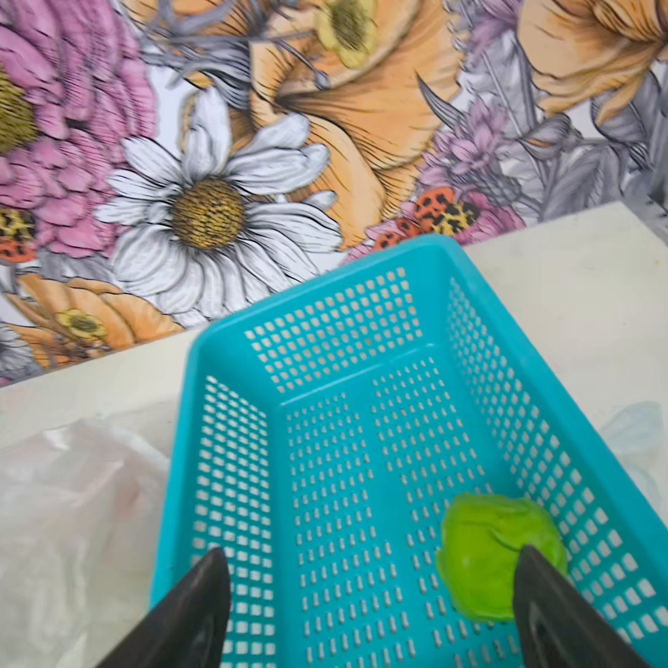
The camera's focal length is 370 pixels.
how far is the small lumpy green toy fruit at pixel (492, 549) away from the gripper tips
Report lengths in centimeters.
14.8 centimeters
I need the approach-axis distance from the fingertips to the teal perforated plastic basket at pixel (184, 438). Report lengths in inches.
6.3 inches
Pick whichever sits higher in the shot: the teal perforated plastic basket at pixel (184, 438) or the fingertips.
The teal perforated plastic basket at pixel (184, 438)
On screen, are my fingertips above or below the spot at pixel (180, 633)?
Above
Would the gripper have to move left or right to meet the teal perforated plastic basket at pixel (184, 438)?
Left
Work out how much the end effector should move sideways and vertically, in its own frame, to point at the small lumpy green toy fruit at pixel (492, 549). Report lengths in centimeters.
6.8 centimeters right, 10.3 centimeters down
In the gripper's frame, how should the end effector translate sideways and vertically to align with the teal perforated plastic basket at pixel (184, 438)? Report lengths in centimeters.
14.2 centimeters left, 9.4 centimeters down
